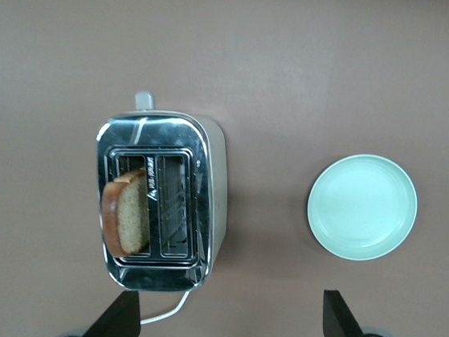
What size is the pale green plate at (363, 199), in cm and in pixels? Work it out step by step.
Real size ≈ 19.8 cm
Edge pixels: (308, 207), (416, 207)
Size in pixels = 416 - 308 = 108 px
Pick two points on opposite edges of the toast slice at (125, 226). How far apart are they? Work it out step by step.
Real size ≈ 10.1 cm
Edge pixels: (122, 176), (127, 255)
Size in pixels = sqrt((127 - 122)^2 + (255 - 176)^2) = 79 px
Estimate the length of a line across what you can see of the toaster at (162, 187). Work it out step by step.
Real size ≈ 24.6 cm
Edge pixels: (160, 110), (165, 290)
Size in pixels = sqrt((165 - 160)^2 + (290 - 110)^2) = 180 px
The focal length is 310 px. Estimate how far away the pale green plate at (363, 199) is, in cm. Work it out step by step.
Distance = focal length * real size / size in pixels = 310 * 19.8 / 108 = 56.8 cm
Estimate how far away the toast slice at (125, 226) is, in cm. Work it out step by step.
Distance = focal length * real size / size in pixels = 310 * 10.1 / 79 = 39.6 cm
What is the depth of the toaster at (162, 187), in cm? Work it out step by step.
Distance = focal length * real size / size in pixels = 310 * 24.6 / 180 = 42.4 cm
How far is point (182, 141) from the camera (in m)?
0.396
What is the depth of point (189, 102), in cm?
56.8
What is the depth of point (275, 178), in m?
0.585
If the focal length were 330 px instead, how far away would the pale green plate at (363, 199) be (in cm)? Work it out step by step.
Distance = focal length * real size / size in pixels = 330 * 19.8 / 108 = 60.5 cm
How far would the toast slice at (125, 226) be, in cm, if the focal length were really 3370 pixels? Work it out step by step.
Distance = focal length * real size / size in pixels = 3370 * 10.1 / 79 = 430.8 cm
